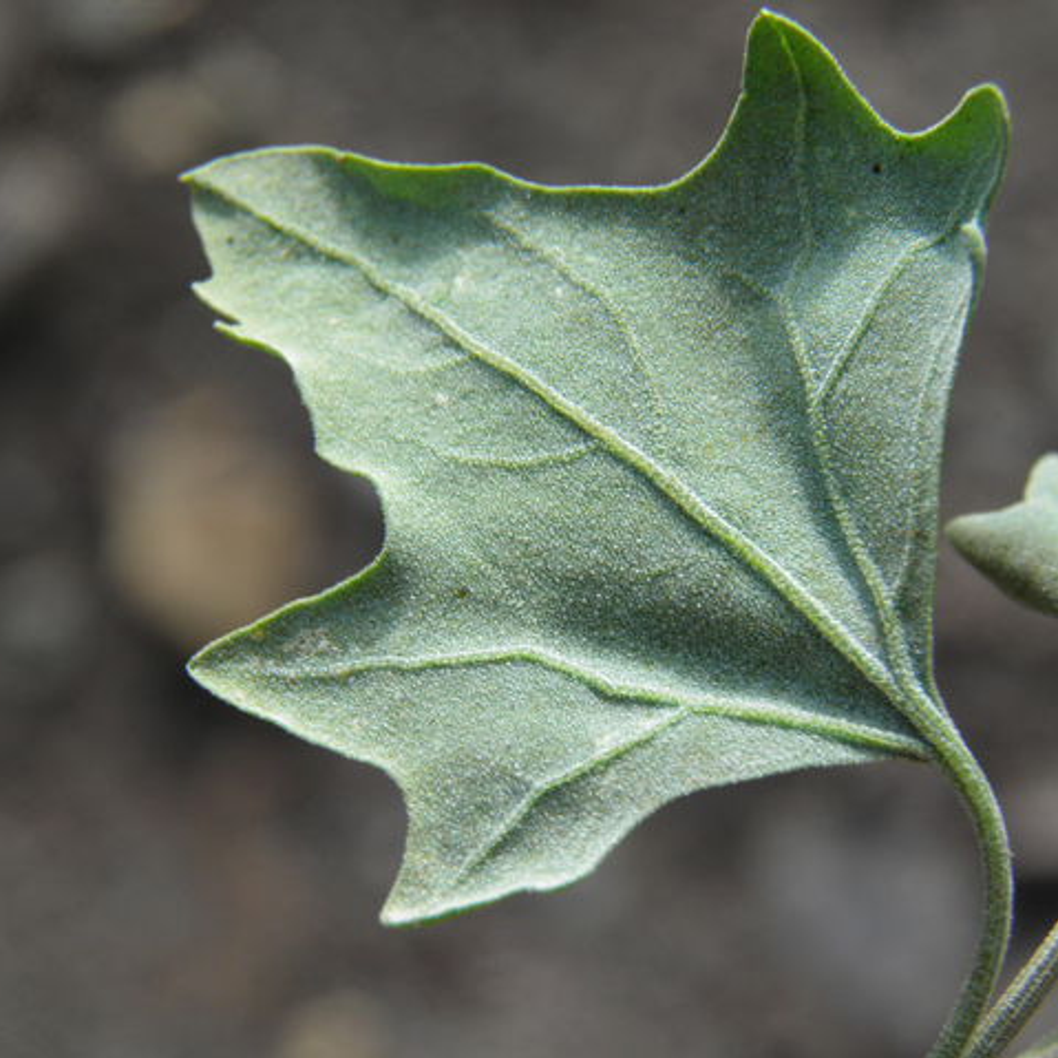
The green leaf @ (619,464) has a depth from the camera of 0.055m.
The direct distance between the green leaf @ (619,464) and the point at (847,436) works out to 0.009m.
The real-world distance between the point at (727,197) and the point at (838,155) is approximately 0.005m.
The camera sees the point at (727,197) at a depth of 0.056m.
